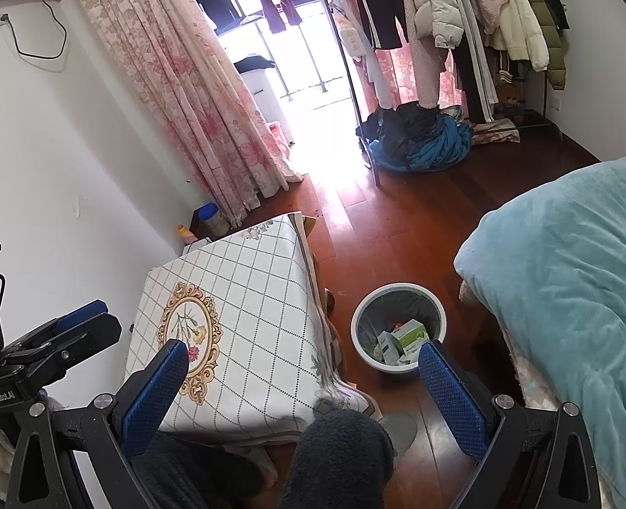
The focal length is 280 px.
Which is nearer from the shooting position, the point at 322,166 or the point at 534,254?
the point at 534,254

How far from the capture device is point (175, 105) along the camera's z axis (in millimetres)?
1080

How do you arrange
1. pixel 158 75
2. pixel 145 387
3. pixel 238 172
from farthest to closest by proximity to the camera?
pixel 238 172 → pixel 158 75 → pixel 145 387

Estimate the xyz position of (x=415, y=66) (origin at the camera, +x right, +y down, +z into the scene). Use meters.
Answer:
(0.496, -0.894, 1.027)

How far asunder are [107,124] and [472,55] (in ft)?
6.05

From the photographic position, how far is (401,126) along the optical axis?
1.25 metres

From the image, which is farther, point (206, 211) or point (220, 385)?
point (206, 211)

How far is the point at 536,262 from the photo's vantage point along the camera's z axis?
1.148ft

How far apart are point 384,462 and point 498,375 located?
2.015 feet

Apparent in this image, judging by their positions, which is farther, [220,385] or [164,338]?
[164,338]

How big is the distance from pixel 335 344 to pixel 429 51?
4.283ft

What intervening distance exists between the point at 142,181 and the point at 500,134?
2.17 meters

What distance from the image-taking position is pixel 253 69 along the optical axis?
162.5 centimetres

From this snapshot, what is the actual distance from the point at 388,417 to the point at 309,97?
9.555 feet

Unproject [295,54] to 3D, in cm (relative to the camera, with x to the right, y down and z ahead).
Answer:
(-16.3, -209.4, 234.0)

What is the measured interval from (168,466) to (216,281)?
495 millimetres

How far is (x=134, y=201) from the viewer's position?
1188 millimetres

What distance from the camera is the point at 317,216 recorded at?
4.776 ft

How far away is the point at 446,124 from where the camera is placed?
120.8 cm

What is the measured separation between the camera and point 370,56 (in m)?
1.05

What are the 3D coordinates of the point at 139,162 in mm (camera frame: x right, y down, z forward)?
(-990, -538, 1302)

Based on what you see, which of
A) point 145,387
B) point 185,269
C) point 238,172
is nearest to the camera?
point 145,387

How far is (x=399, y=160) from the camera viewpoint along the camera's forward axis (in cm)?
131.9
